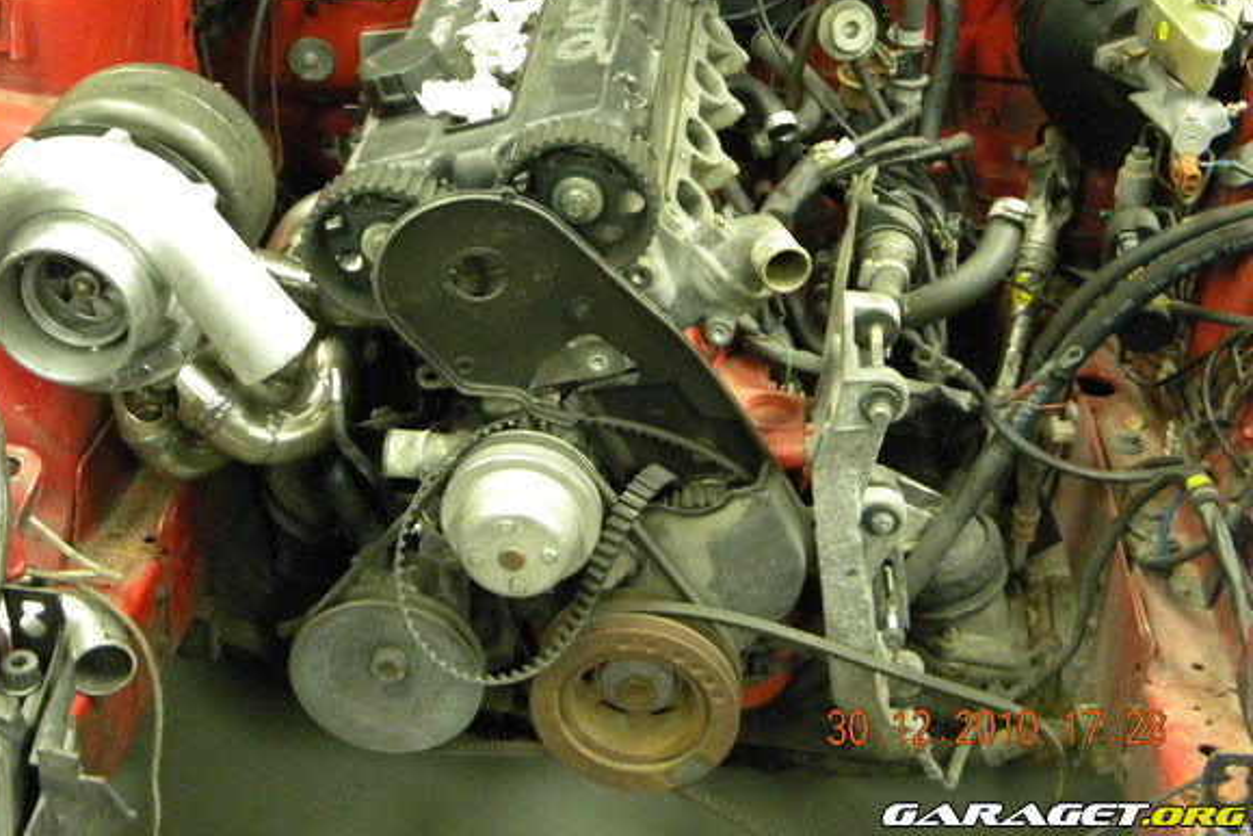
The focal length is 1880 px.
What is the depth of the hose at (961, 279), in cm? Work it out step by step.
Opposite edges: (903, 326), (1018, 212)
True size ≈ 12.5 cm
Apparent size = √((1018 − 903)² + (326 − 212)²) = 162 px
Depth = focal length × true size ÷ apparent size = 1880 × 12.5 ÷ 162 = 145.1 cm
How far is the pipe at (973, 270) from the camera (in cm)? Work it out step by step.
Opposite edges: (1026, 202), (906, 327)
True size ≈ 13.3 cm
Apparent size = √((1026 − 906)² + (327 − 202)²) = 173 px
Depth = focal length × true size ÷ apparent size = 1880 × 13.3 ÷ 173 = 144.5 cm
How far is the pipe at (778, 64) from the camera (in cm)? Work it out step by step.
Opposite edges: (758, 29), (820, 126)
True size ≈ 10.0 cm
Apparent size = √((820 − 758)² + (126 − 29)²) = 115 px
Depth = focal length × true size ÷ apparent size = 1880 × 10.0 ÷ 115 = 163.5 cm
